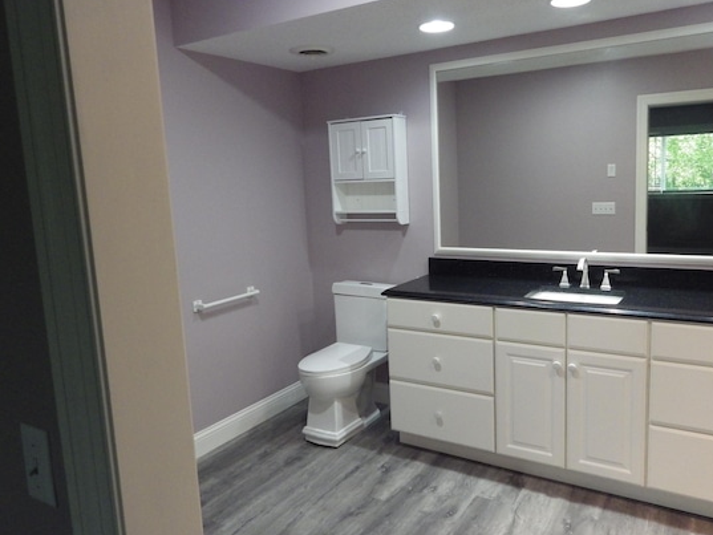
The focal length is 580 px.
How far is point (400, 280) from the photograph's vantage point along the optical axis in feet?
11.2

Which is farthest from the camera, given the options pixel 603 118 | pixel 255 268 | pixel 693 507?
pixel 255 268

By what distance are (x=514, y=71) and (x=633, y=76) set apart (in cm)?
57

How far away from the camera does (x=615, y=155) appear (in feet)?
8.93

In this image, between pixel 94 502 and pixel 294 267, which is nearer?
pixel 94 502

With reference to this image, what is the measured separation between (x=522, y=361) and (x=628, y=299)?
1.74 feet

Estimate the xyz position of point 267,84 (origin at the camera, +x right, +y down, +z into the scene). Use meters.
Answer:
(-0.51, -1.05, 3.35)

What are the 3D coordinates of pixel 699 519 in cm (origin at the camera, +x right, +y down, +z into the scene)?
(137, 101, 227)

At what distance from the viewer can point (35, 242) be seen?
76cm

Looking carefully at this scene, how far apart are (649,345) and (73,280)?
2145 mm

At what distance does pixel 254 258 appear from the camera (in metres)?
3.35

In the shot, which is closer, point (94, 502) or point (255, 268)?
point (94, 502)

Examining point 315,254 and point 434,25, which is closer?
point 434,25

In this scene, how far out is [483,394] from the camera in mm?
2681

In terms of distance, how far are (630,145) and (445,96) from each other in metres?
0.98

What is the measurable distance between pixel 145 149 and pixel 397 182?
2.55 m

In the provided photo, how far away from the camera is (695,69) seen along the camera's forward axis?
2466mm

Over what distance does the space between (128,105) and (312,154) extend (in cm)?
293

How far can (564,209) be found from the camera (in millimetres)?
2876

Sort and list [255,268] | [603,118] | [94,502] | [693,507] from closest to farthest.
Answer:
1. [94,502]
2. [693,507]
3. [603,118]
4. [255,268]

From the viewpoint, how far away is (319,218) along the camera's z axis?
3667mm

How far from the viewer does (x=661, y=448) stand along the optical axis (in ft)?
7.41

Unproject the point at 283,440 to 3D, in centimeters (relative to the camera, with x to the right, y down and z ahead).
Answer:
(-40, 94, 320)
